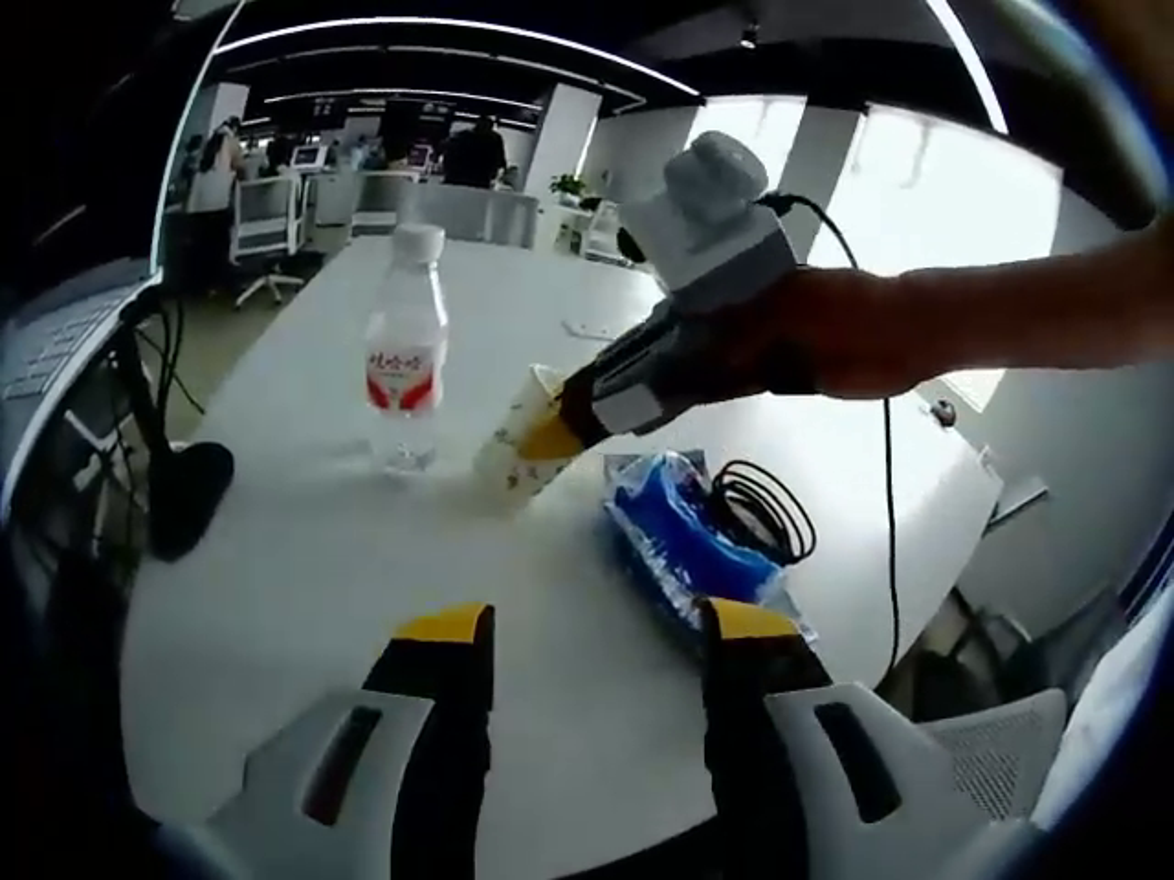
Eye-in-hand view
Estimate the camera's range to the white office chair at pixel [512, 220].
Around 102.0cm
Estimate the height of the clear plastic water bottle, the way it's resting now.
Around 16.9cm
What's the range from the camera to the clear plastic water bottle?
Around 19.8cm
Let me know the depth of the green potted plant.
Around 316.5cm
